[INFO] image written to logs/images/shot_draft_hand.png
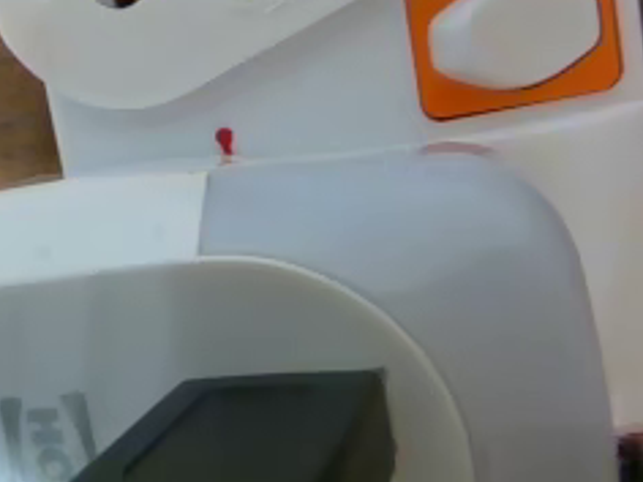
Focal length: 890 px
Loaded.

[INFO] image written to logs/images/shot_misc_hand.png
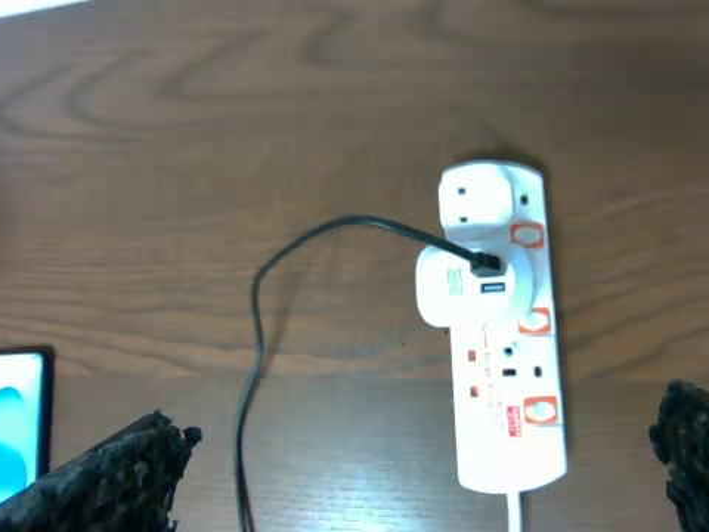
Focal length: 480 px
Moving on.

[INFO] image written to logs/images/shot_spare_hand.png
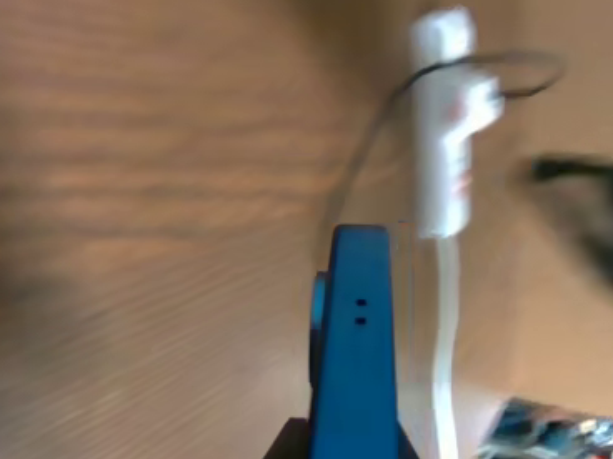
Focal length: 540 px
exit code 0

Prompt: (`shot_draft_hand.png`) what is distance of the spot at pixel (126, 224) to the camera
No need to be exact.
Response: Approximately 7 cm.

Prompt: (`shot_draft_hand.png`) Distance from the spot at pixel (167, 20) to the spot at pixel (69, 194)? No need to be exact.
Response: Approximately 3 cm.

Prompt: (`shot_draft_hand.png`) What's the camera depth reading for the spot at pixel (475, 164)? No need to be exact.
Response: Approximately 8 cm.

